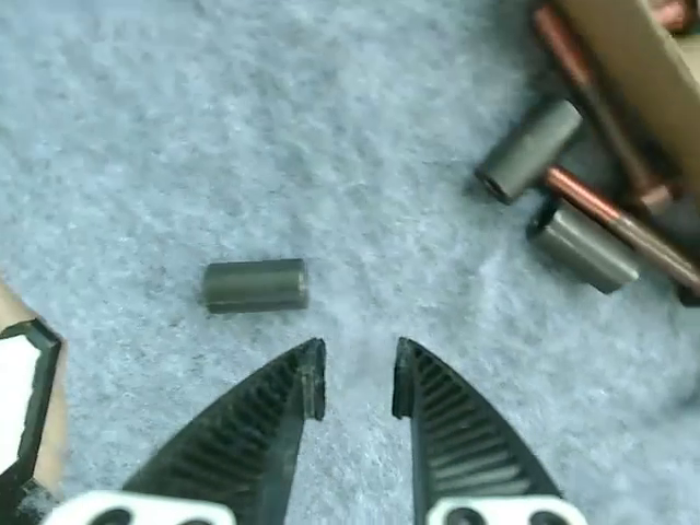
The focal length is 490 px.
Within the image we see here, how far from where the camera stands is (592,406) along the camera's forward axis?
0.181 meters

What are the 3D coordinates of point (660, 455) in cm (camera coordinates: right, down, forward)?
(10.9, 7.1, 18.2)

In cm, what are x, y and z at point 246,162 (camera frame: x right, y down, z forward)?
(-4.1, -3.5, 17.2)

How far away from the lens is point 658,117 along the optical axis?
0.152 meters

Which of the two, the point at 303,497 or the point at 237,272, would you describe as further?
the point at 303,497

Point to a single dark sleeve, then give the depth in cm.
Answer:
(255, 284), 16.7 cm

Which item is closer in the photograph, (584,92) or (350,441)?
(584,92)

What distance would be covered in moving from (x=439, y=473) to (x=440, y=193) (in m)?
0.108

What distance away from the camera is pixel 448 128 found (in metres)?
0.170

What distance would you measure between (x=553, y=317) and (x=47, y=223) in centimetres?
18.4

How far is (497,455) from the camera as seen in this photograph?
0.089 m

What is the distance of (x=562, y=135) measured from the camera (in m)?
0.157

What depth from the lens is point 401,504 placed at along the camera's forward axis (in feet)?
0.621

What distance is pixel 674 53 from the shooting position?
129mm

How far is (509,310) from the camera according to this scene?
178 millimetres

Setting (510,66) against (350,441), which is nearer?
(510,66)

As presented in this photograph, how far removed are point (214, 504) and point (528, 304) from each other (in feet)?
0.435

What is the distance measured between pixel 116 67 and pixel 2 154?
52 millimetres
